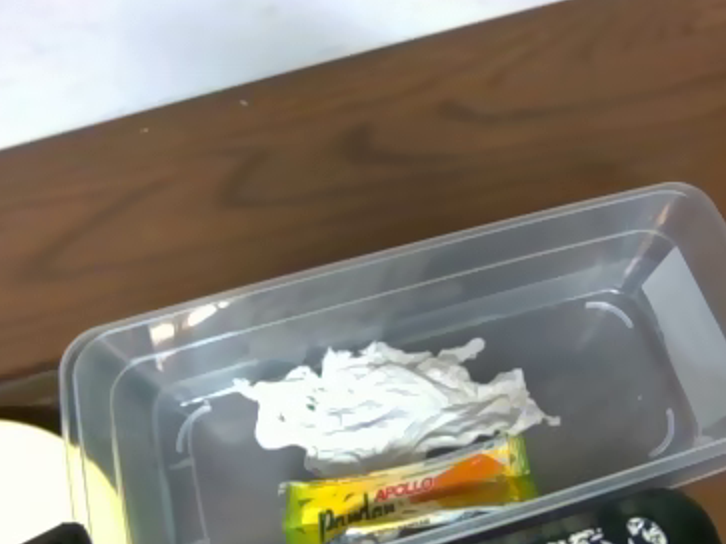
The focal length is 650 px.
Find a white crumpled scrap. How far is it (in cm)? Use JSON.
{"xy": [385, 399], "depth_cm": 36.7}
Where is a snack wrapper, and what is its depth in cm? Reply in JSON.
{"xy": [411, 493], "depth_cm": 34.5}
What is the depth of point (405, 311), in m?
0.368
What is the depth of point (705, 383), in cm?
35.5
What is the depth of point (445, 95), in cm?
48.2
